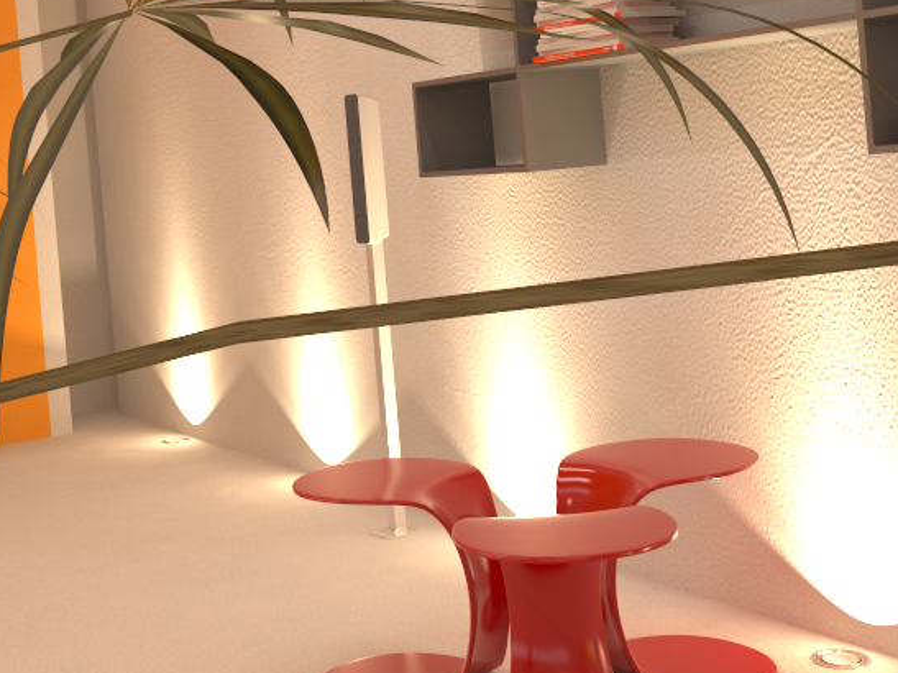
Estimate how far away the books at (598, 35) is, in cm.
343.9
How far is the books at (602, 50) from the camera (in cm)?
343.6
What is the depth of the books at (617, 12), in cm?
343.9
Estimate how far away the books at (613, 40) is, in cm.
344.7
